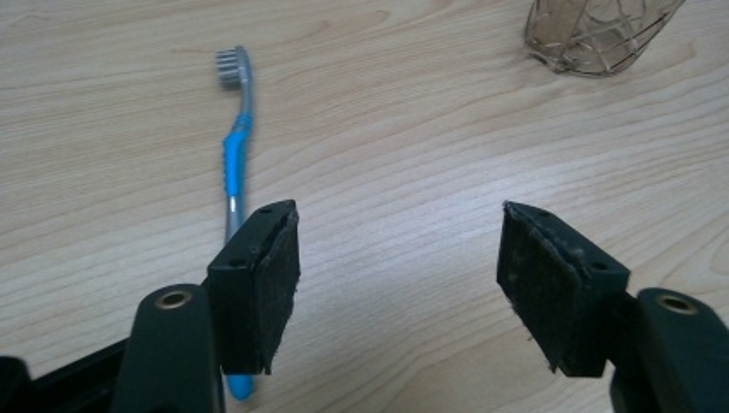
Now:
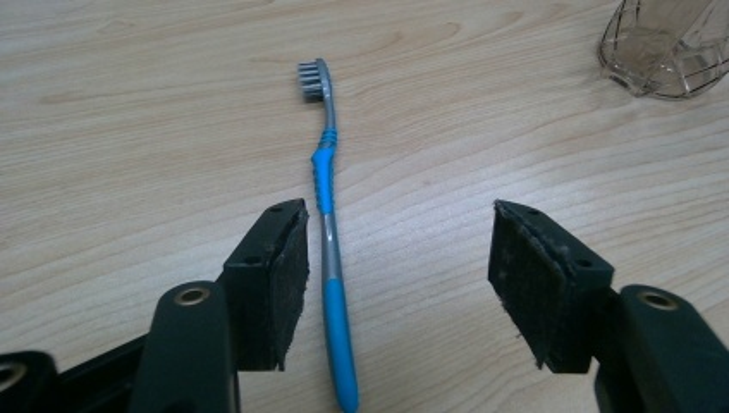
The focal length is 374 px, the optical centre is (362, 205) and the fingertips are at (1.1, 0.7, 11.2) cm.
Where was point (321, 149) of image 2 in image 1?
[233, 134]
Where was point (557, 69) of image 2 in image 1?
[484, 51]
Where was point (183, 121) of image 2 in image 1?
[94, 112]
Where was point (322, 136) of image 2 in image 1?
[235, 121]
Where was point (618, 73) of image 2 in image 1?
[540, 52]
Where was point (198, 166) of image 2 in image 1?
[106, 155]
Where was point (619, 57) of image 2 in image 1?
[539, 36]
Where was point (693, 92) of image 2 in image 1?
[613, 68]
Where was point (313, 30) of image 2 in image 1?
[239, 20]
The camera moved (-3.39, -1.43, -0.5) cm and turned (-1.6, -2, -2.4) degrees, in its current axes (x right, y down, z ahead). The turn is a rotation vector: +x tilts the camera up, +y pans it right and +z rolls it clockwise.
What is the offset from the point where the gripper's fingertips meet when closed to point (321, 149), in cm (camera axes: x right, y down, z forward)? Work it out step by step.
Match in image 1: (233, 134)
Lens distortion: small
Corrected for the turn = (233, 134) rotated by (1.6, 2, 2.4) degrees = (250, 119)
Parallax in x = 250 - 321 = -71 px
Pixels from centre = 250 - 362 = -112 px
Depth = (focal length × move right - pixels from centre × move ahead) / parallax = (374 × (-3.39) - (-112) × (-0.5)) / (-71) = (-1267.86 - 56) / (-71) = -1323.86 / (-71) = 18.6 cm
Right of the camera = (x - centre x) × depth / focal length = (321 - 362) × 18.6 / 374 = -2.0 cm
Down from the camera = (y - centre y) × depth / focal length = (149 - 205) × 18.6 / 374 = -2.8 cm
From the fingertips = (right, down, depth) - fingertips = (-2.0, -2.8, 18.6) - (1.1, 0.7, 11.2) = (-3.1, -3.5, 7.4) cm
Between the fingers? no
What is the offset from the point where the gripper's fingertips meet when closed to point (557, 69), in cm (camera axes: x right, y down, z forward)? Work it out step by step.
Match in image 1: (484, 51)
Lens distortion: small
Corrected for the turn = (484, 51) rotated by (1.6, 2, 2.4) degrees = (507, 42)
Parallax in x = 507 - 557 = -50 px
Pixels from centre = 507 - 362 = 145 px
Depth = (focal length × move right - pixels from centre × move ahead) / parallax = (374 × (-3.39) - 145 × (-0.5)) / (-50) = (-1267.86 - (-72.5)) / (-50) = -1195.36 / (-50) = 23.9 cm
Right of the camera ≈ 12.6 cm
Down from the camera ≈ -8.8 cm
From the fingertips = (right, down, depth) - fingertips = (12.6, -8.8, 23.9) - (1.1, 0.7, 11.2) = (11.5, -9.5, 12.7) cm
Between the fingers? no
